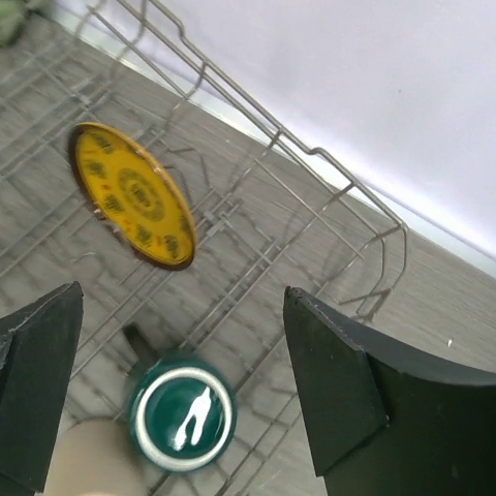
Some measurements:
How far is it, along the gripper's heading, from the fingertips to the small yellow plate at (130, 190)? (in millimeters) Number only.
188

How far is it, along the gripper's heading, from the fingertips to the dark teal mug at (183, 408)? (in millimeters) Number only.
17

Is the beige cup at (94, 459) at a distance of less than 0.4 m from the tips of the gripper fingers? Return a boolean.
true

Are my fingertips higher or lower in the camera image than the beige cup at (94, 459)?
higher

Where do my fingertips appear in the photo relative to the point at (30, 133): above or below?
below

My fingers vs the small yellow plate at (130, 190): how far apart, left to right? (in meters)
left: 0.049

